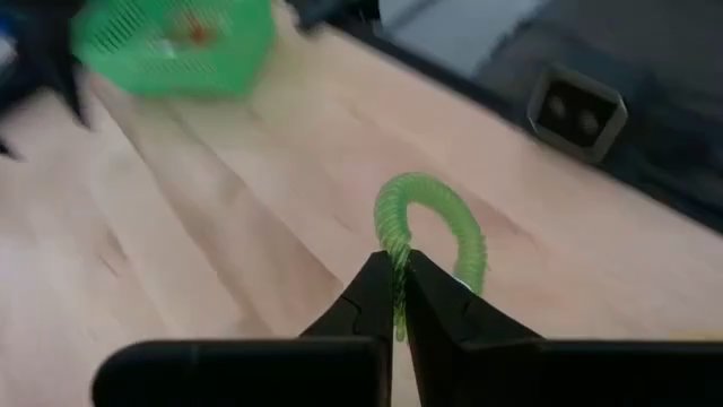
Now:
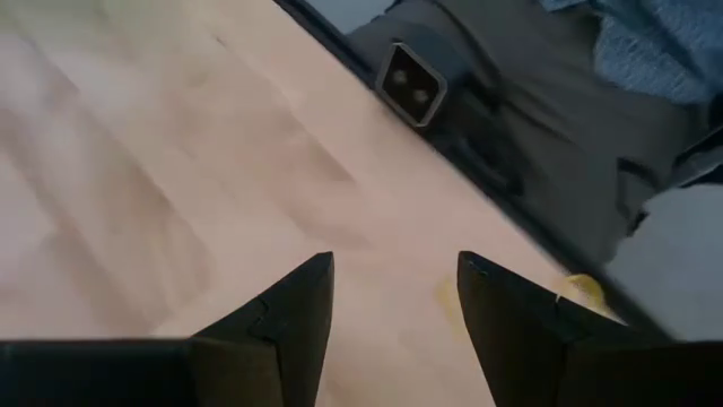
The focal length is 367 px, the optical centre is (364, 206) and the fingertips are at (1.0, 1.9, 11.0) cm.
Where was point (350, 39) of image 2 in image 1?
[479, 77]
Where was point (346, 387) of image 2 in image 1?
out of view
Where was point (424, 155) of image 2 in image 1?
[602, 188]
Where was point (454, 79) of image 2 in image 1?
[635, 91]
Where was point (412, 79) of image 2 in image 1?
[576, 104]
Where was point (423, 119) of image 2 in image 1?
[594, 146]
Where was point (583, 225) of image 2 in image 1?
out of view
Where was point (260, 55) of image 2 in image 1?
[393, 118]
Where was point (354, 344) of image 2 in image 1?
out of view
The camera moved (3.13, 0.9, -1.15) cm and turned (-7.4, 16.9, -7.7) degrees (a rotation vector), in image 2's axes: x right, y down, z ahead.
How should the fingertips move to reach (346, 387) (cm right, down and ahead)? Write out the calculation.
Match in image 1: out of view, so can't triangulate
Estimated depth ≈ 18.4 cm
Right of the camera = (x − centre x) × depth ÷ focal length = (346 − 364) × 18.4 ÷ 367 = -0.9 cm
Down from the camera = (y − centre y) × depth ÷ focal length = (387 − 206) × 18.4 ÷ 367 = 9.1 cm
Offset = (right, down, depth) − fingertips = (-0.9, 9.1, 18.4) − (1.0, 1.9, 11.0) = (-1.9, 7.2, 7.4) cm
Between the fingers? no
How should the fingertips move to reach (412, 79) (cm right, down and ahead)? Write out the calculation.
Match in image 1: (576, 104)
Lens distortion: small
Without the rotation = (576, 104) rotated by (7.4, -16.9, 7.7) degrees = (468, 87)
Disparity in x = 468 − 412 = 56 px
Pixels from centre = 468 − 364 = 104 px
Depth = (focal length × move right − pixels from centre × move ahead) ÷ disparity = (367 × 3.13 − 104 × (-1.15)) ÷ 56 = (1148.71 − (-119.6)) ÷ 56 = 1268.31 ÷ 56 = 22.6 cm
Right of the camera = (x − centre x) × depth ÷ focal length = (412 − 364) × 22.6 ÷ 367 = 3.0 cm
Down from the camera = (y − centre y) × depth ÷ focal length = (79 − 206) × 22.6 ÷ 367 = -7.8 cm
Offset = (right, down, depth) − fingertips = (3.0, -7.8, 22.6) − (1.0, 1.9, 11.0) = (2.0, -9.7, 11.6) cm
Between the fingers? no
